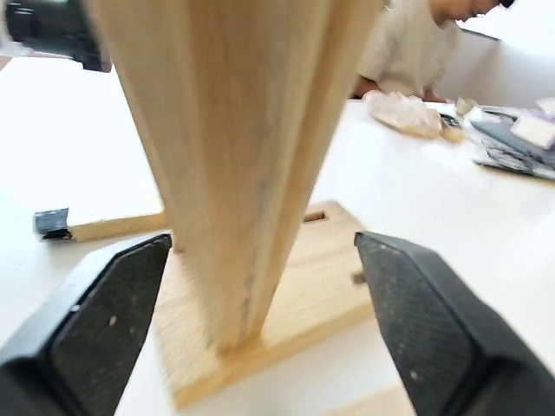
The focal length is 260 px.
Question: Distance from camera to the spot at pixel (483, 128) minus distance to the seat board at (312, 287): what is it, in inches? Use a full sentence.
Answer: The extra depth of the spot at pixel (483, 128) over the seat board at (312, 287) is 19.0 inches.

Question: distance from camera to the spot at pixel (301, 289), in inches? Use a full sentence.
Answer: Relative to the camera, the spot at pixel (301, 289) sits at a depth of 8.4 inches.

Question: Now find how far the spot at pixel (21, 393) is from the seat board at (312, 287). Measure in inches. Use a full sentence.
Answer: The segment joining the seat board at (312, 287) and the spot at pixel (21, 393) has a length of 7.5 inches.

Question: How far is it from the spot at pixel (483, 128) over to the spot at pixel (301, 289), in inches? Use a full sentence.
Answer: As the crow flies, the spot at pixel (483, 128) to the spot at pixel (301, 289) is 31.1 inches.

